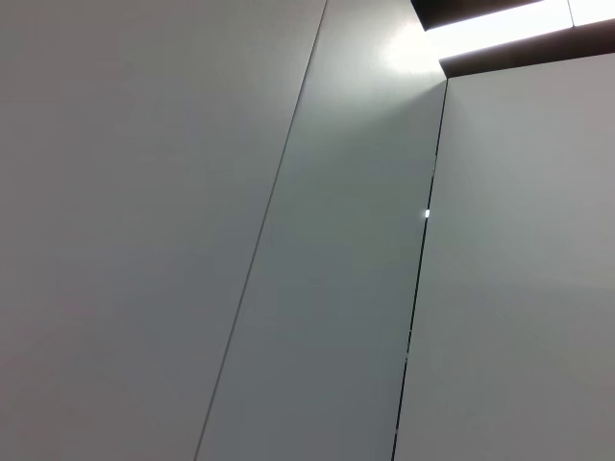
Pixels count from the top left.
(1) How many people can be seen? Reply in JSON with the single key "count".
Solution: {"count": 0}
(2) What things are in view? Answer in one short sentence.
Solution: Smooth grey panels with thin seams between them and a bright light strip against a dark area at the top right.
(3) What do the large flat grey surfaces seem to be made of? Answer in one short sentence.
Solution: They look like smooth, slightly shiny panels, perhaps painted metal or laminate.
(4) Tell me: the surface at (408, 99) or the surface at (591, 302), which is nearer the camera? Answer in a sentence.
Solution: I'd say the surface at (591, 302).
(5) Given 4 m, is the bright light strip at (500, 19) nearer the camera than that? Write 1 for yes and 0 for no.
Solution: 1
(6) What depth would a depth sensor at the camera report for the grey panelled wall at (289, 241), in metres? Answer in a sentence.
Solution: I'd estimate 0.647 m.
